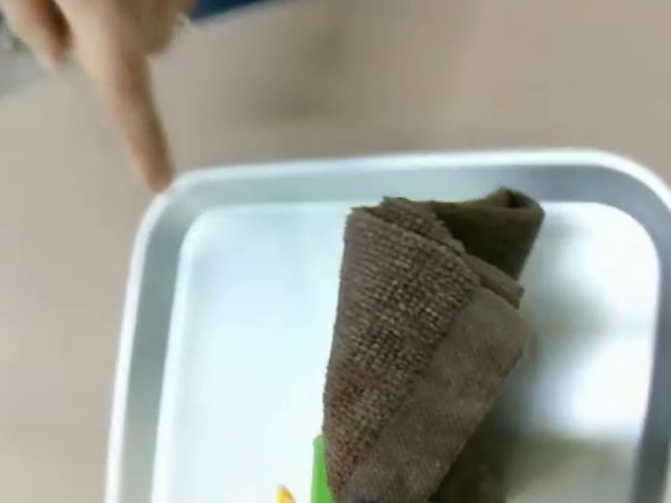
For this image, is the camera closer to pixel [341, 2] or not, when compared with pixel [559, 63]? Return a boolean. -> false
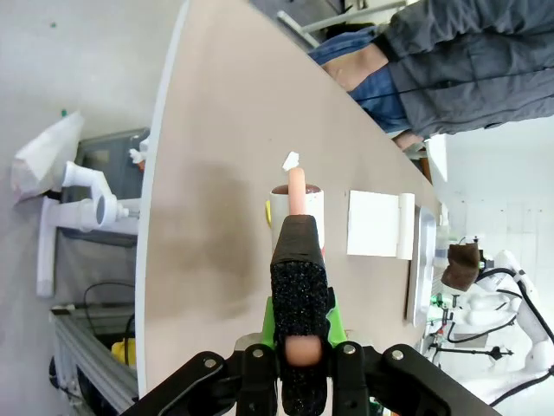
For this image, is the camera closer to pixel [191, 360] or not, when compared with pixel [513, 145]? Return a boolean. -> true
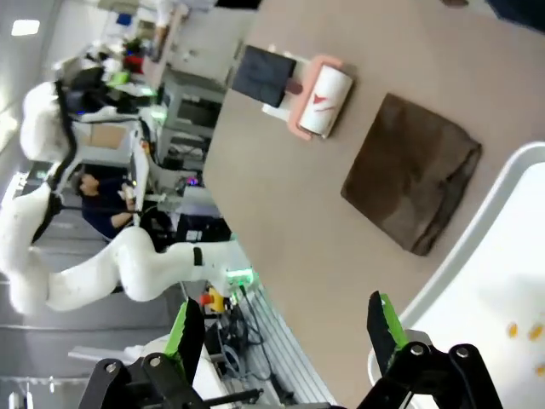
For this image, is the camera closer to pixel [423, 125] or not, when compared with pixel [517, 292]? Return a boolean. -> false
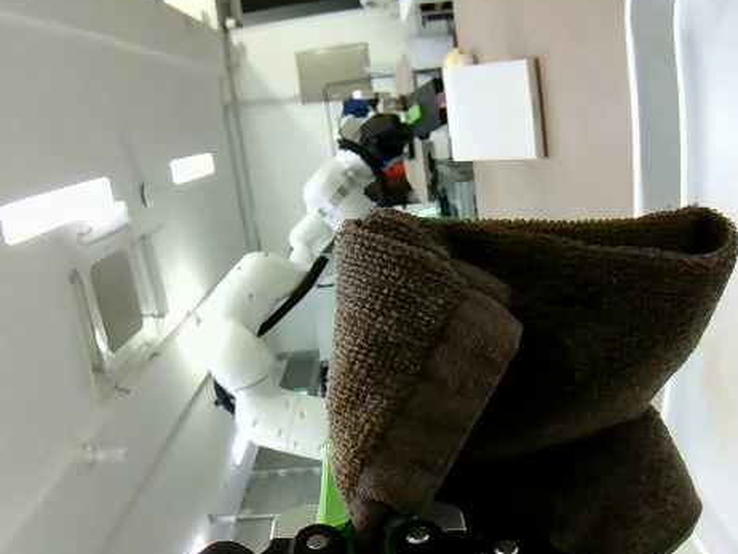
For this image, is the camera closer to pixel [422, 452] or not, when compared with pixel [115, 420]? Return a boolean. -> true
